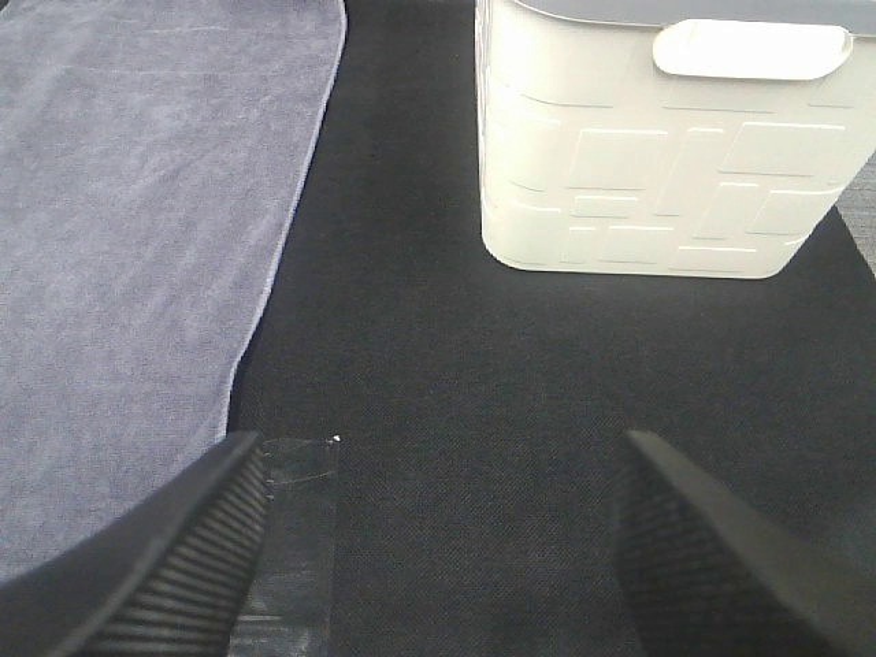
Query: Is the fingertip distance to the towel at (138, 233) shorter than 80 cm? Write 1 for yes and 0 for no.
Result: 1
